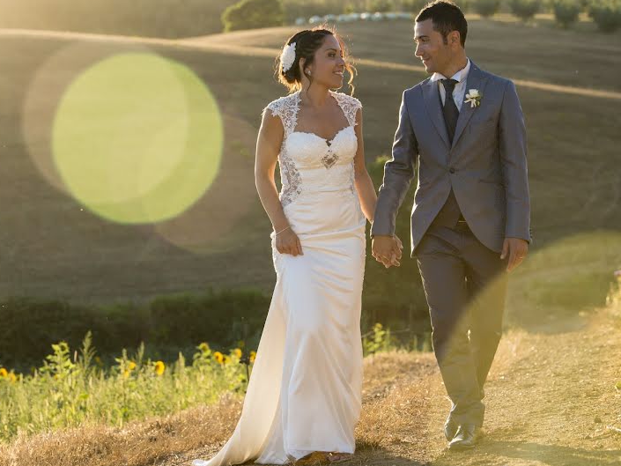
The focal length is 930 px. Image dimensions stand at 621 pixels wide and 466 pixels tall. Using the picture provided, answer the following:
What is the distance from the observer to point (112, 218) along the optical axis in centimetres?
3200

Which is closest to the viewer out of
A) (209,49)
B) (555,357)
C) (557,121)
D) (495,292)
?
(495,292)

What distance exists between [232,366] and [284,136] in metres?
4.70

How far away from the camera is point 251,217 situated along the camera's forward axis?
3332 cm

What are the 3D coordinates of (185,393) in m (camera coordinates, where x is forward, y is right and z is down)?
(8.79, -1.19, 1.52)

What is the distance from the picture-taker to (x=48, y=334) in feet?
61.2

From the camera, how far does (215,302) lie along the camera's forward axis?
20109mm

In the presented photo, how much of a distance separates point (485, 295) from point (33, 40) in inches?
2129

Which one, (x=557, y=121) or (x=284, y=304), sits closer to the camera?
(x=284, y=304)

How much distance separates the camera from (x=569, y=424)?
18.1 feet

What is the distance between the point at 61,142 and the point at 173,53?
731 inches

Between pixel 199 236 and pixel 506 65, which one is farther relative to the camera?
pixel 506 65

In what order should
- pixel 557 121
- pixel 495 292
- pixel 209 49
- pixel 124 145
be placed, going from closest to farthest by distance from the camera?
pixel 495 292 → pixel 124 145 → pixel 557 121 → pixel 209 49

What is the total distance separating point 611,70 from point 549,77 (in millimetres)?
6220

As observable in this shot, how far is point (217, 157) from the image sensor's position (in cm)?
3803

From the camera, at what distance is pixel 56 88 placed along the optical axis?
45.2m

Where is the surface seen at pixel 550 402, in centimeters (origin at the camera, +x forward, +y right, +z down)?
(630, 161, 114)

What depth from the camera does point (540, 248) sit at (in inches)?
1138

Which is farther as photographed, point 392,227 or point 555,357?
point 555,357

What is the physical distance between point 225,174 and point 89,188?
539 centimetres

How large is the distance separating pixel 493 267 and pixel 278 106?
1597 mm

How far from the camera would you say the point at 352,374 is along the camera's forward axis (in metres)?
5.62

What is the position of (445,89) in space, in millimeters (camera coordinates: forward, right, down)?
(5468, 792, -844)
